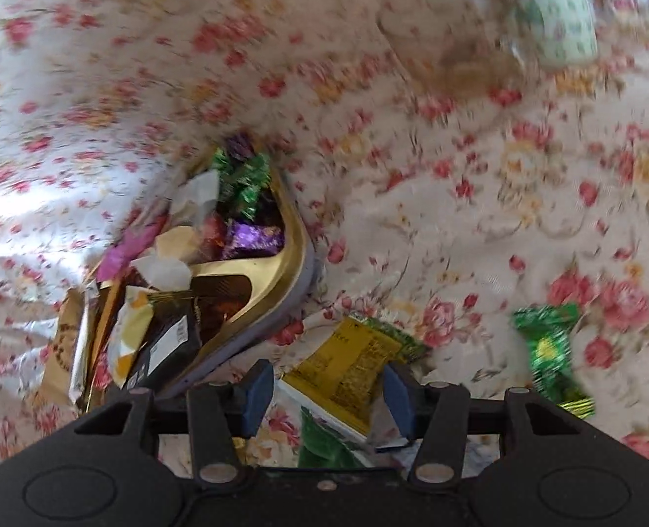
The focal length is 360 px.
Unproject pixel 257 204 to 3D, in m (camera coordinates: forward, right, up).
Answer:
(0.244, -0.046, 0.040)

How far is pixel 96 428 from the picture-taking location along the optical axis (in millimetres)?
64

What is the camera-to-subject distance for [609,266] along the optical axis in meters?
0.15

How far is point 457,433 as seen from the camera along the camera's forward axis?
6.5 centimetres

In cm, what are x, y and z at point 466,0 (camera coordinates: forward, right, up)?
(22.2, 11.2, 21.2)

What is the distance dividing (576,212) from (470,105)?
0.11 m

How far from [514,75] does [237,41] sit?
0.22 m

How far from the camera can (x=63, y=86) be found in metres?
0.20

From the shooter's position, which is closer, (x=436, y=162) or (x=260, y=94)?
(x=436, y=162)

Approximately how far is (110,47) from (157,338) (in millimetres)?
215

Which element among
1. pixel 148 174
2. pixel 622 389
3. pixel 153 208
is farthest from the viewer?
pixel 148 174

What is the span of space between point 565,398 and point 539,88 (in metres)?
0.20

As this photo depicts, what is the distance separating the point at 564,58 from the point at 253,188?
9.95 inches

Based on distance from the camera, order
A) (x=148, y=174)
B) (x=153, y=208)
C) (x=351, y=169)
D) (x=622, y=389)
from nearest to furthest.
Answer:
1. (x=622, y=389)
2. (x=351, y=169)
3. (x=153, y=208)
4. (x=148, y=174)

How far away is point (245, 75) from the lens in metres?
0.29

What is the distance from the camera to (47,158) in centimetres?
27.4

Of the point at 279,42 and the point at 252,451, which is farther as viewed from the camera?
the point at 279,42

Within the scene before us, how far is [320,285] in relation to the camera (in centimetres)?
22.8

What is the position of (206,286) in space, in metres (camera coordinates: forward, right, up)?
(0.231, -0.077, -0.015)

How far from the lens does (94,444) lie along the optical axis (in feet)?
0.18

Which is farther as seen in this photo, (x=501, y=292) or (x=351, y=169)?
(x=351, y=169)

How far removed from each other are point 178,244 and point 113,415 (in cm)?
20.0

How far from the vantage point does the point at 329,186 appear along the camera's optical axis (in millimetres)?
263
